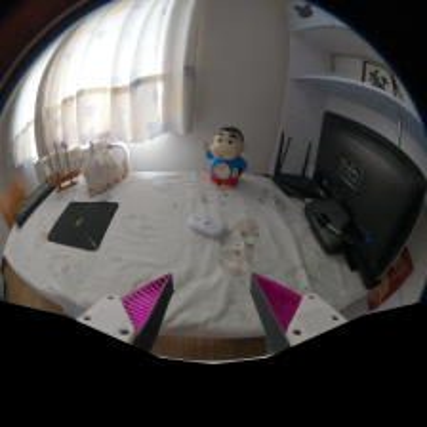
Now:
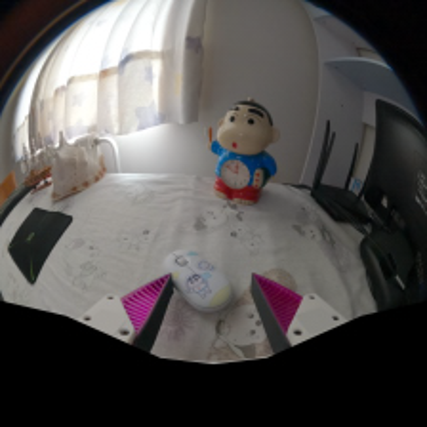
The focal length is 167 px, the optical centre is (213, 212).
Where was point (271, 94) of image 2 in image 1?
[246, 108]
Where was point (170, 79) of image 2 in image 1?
[170, 98]
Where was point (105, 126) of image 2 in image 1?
[119, 135]
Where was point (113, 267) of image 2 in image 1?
[162, 224]
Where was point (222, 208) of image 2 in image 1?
[215, 191]
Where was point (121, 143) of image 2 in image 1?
[132, 148]
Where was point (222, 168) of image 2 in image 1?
[213, 167]
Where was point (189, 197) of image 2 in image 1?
[195, 185]
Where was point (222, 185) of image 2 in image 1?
[214, 177]
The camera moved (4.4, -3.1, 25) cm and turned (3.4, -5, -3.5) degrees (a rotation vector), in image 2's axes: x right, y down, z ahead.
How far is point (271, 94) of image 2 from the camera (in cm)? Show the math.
In image 1: (246, 108)
Lens distortion: too large to triangulate
Depth ~ 48.1 cm
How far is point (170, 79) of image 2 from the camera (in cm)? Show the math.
In image 1: (170, 98)
Lens distortion: too large to triangulate
Depth ~ 45.6 cm
